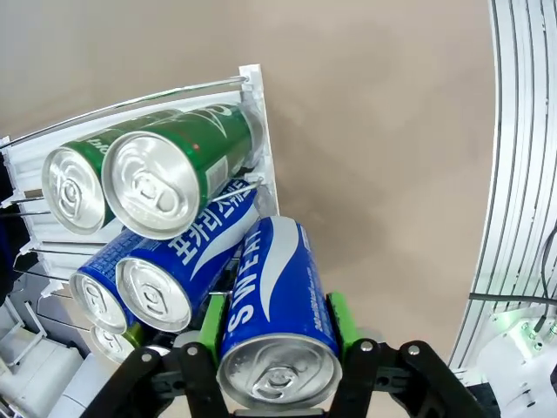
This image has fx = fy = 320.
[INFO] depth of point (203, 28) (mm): 226
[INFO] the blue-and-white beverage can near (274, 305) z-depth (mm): 119
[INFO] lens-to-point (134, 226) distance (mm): 141
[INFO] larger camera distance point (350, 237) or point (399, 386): point (350, 237)
